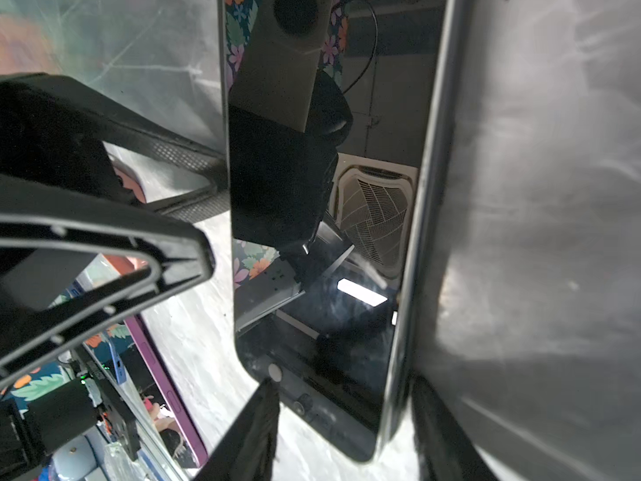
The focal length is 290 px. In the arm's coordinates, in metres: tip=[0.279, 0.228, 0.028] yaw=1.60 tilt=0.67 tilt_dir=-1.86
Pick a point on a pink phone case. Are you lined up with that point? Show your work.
Pink phone case: at (186, 424)
Going straight down, the gripper lands at: (337, 392)
Error right in the image ≈ -0.159 m
Error up in the image ≈ -0.129 m
Image right, in the arm's axes = (cos(yaw), sin(yaw)) = (cos(1.60), sin(1.60)) = (-0.029, 1.000)
Image up, in the arm's axes = (-sin(yaw), cos(yaw)) = (-1.000, -0.029)
Move = error right × image right + error up × image up = -0.159 × (-0.029, 1.000) + (-0.129) × (-1.000, -0.029) = (0.134, -0.155) m
Target = tip + move = (0.279, 0.228) + (0.134, -0.155) = (0.413, 0.073) m
Length of the move = √(0.134² + (-0.155)²) = 0.205 m
Lined up (within 0.02 m)? 0.205 ≥ 0.02, so no
